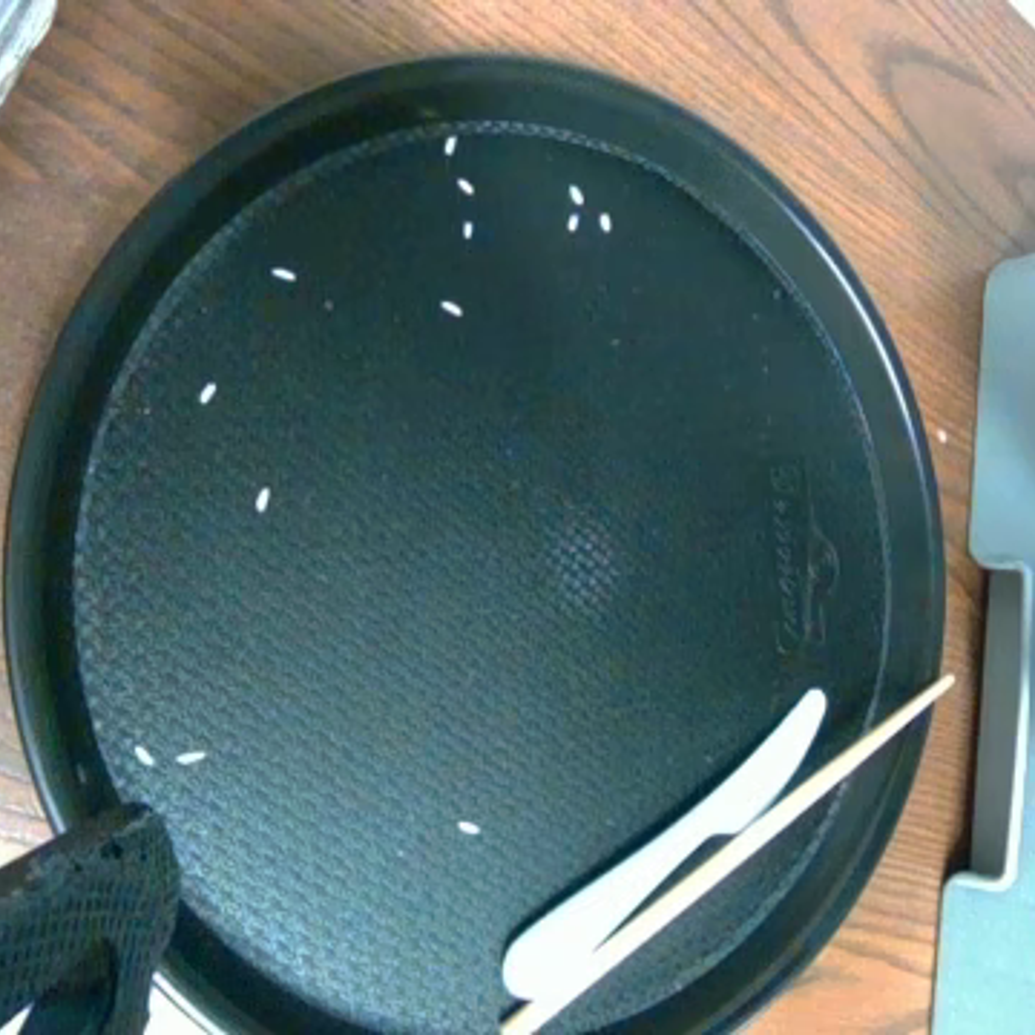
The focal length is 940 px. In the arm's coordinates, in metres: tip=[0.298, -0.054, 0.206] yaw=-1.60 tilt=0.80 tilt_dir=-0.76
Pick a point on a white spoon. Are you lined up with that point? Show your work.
White spoon: at (567, 932)
Where the gripper would land if it went straight down: (195, 696)
Error right in the picture ≈ 0.124 m
Error up in the picture ≈ -0.085 m
Picture right, in the arm's axes = (cos(yaw), sin(yaw)) = (cos(-1.60), sin(-1.60)) = (-0.029, -1.000)
Picture up, in the arm's axes = (-sin(yaw), cos(yaw)) = (1.000, -0.029)
Move = error right × picture right + error up × picture up = 0.124 × (-0.029, -1.000) + (-0.085) × (1.000, -0.029) = (-0.089, -0.122) m
Target = tip + move = (0.298, -0.054) + (-0.089, -0.122) = (0.209, -0.176) m
Distance to move = √((-0.089)² + (-0.122)²) = 0.151 m
Lined up (within 0.02 m)? 0.151 ≥ 0.02, so no
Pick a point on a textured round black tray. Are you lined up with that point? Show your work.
Textured round black tray: at (472, 507)
Where the gripper would land if it went straight down: (195, 696)
Error right in the picture ≈ 0.084 m
Error up in the picture ≈ 0.060 m
Picture right, in the arm's axes = (cos(yaw), sin(yaw)) = (cos(-1.60), sin(-1.60)) = (-0.029, -1.000)
Picture up, in the arm's axes = (-sin(yaw), cos(yaw)) = (1.000, -0.029)
Move = error right × picture right + error up × picture up = 0.084 × (-0.029, -1.000) + 0.060 × (1.000, -0.029) = (0.058, -0.086) m
Target = tip + move = (0.298, -0.054) + (0.058, -0.086) = (0.356, -0.140) m
Distance to move = √(0.058² + (-0.086)²) = 0.104 m
Lined up (within 0.02 m)? 0.104 ≥ 0.02, so no
